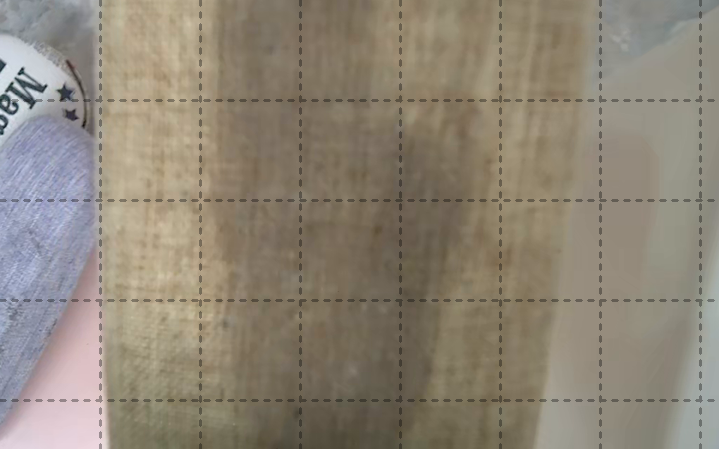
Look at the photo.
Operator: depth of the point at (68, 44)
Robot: About 9.8 inches
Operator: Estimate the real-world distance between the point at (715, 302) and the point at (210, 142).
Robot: About 4.7 inches
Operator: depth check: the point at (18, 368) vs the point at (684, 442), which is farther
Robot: The point at (18, 368)
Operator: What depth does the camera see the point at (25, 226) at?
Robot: About 7.0 inches
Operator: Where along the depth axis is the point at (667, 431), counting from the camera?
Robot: About 4.7 inches
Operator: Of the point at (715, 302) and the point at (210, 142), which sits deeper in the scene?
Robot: The point at (715, 302)
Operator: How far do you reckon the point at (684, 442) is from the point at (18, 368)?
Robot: About 9.0 inches
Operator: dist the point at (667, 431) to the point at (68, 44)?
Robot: About 11.9 inches
